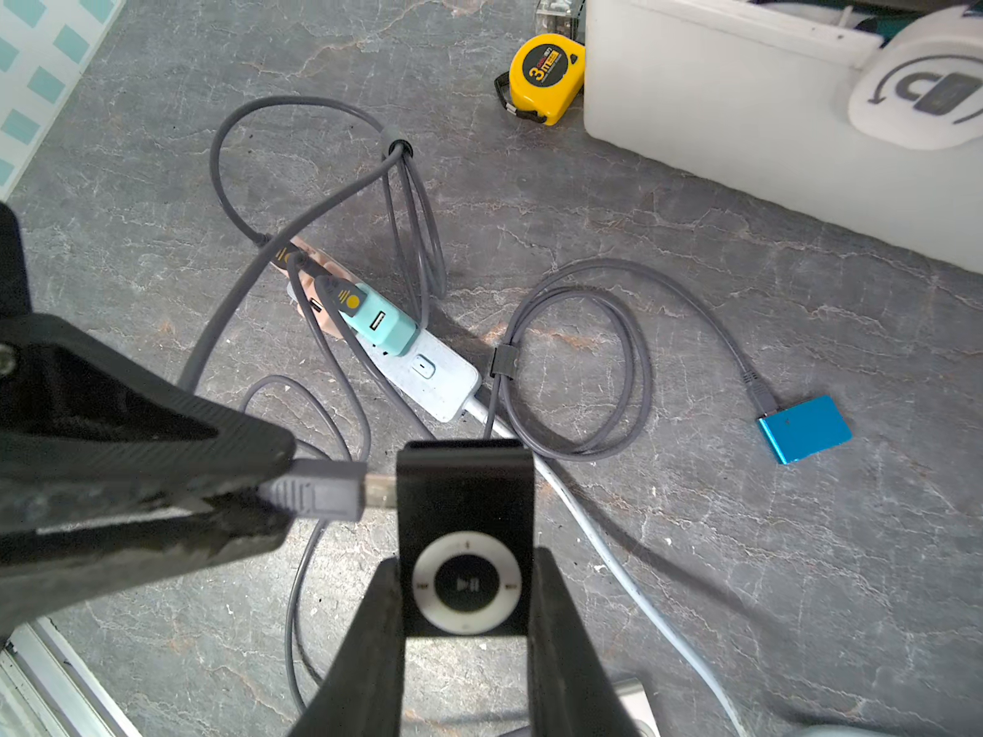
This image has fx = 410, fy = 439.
I'm about to grab the yellow tape measure. How wide is it? 5.8 cm
How far back from the lens is the yellow tape measure? 31.8 cm
